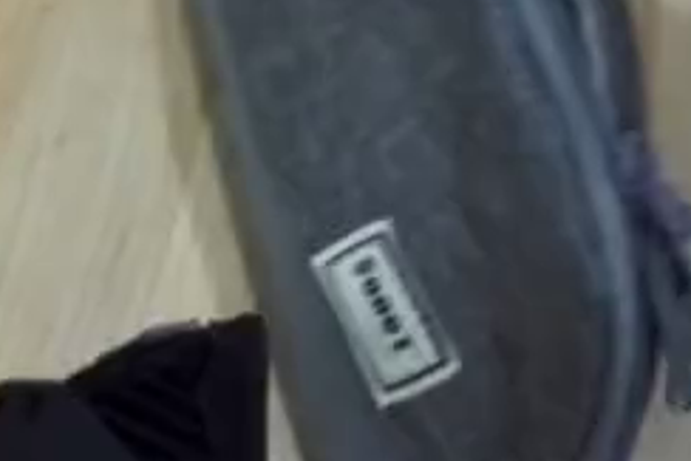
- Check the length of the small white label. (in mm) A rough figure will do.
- 37 mm.
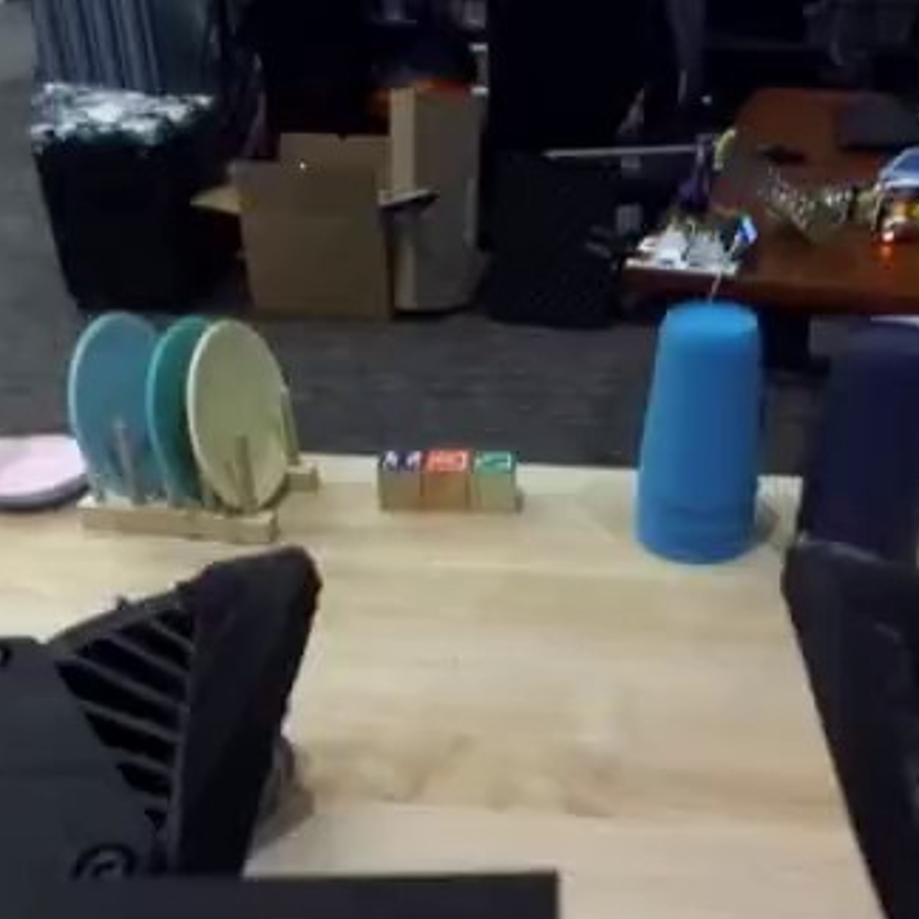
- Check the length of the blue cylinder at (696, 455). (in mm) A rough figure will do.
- 152 mm.
